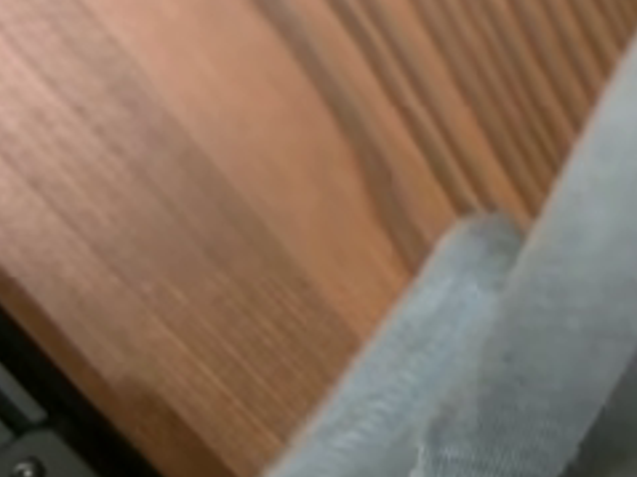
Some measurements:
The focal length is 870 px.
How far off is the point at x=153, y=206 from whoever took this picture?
about 10.8 in
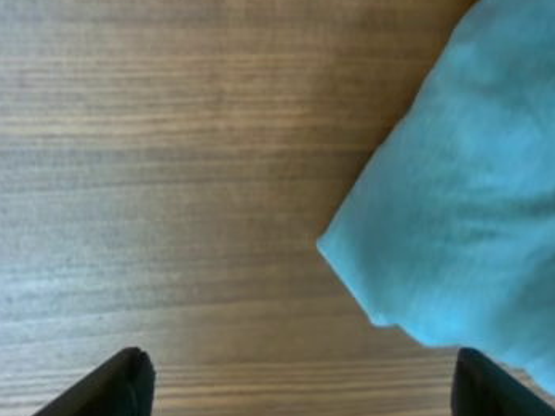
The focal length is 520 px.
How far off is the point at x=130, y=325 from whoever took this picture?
about 10.2 in
